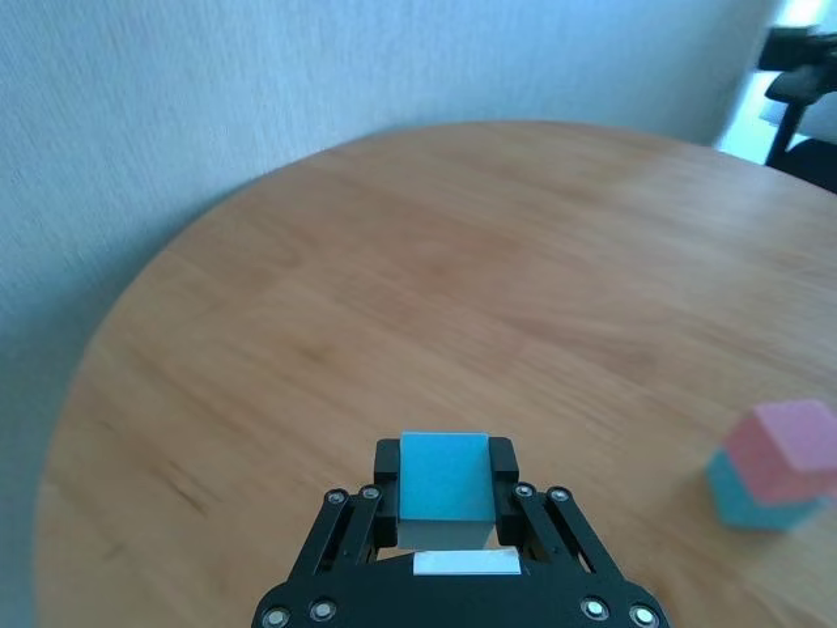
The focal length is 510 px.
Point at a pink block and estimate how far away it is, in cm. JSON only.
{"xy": [782, 445], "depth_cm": 19.7}
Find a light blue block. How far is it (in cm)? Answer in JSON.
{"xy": [739, 510], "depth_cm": 22.3}
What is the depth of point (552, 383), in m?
0.29
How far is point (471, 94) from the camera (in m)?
0.58
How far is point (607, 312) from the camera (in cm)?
33.2
